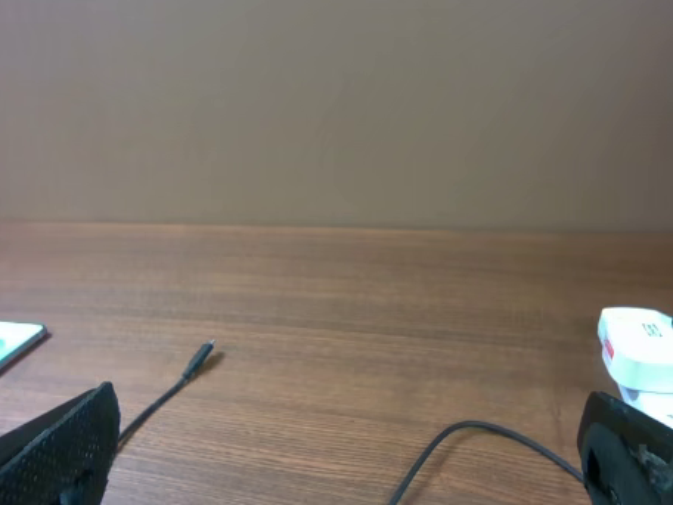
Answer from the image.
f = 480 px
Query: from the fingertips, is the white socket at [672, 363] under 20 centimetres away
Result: nope
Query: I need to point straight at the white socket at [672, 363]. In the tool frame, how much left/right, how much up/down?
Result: 20.0 centimetres right; 12.3 centimetres down
